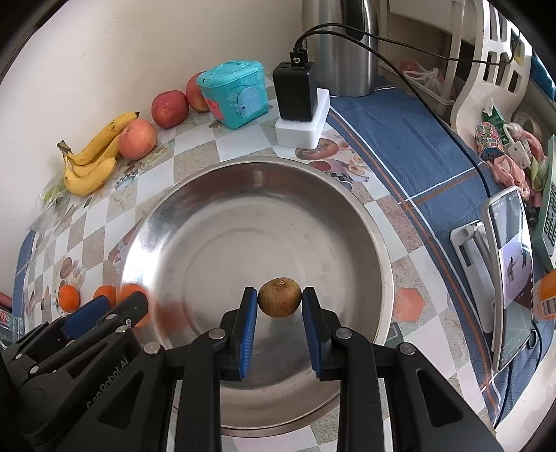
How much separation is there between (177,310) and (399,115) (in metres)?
0.387

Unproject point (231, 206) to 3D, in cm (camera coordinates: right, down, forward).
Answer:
(-4.6, -3.3, 21.1)

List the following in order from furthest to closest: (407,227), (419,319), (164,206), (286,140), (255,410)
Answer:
1. (286,140)
2. (164,206)
3. (407,227)
4. (419,319)
5. (255,410)

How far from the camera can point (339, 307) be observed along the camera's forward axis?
0.154 meters

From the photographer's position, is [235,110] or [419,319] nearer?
[419,319]

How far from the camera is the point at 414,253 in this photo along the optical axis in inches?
6.36

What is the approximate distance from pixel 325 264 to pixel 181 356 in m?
0.132

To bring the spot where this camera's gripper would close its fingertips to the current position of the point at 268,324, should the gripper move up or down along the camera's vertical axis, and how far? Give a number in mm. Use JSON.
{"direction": "down", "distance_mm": 31}

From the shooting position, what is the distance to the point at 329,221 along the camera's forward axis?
7.01 inches

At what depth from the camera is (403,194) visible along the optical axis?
0.620ft

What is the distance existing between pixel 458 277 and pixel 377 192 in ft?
0.392

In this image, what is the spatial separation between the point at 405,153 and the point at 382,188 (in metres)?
0.075

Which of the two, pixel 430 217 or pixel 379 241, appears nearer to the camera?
pixel 379 241

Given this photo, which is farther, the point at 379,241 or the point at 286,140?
the point at 286,140

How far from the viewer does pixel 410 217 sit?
0.581ft

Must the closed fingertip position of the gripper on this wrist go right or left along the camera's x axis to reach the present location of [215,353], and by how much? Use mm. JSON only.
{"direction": "left", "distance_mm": 23}

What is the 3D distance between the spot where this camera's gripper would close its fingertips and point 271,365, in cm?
6.3

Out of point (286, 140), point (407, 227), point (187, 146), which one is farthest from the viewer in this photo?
point (187, 146)

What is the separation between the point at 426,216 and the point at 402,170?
0.202ft

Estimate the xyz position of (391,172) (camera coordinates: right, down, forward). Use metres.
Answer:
(0.126, -0.074, 0.203)

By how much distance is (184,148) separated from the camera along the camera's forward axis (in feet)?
0.901

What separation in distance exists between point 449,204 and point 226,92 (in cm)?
29.5

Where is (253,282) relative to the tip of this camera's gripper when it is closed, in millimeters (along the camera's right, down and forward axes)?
(-21, 0, 48)

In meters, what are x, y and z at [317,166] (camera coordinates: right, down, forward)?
(0.044, -0.080, 0.222)

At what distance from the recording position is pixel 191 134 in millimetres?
292

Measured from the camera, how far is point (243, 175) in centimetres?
20.1

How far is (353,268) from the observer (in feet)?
0.519
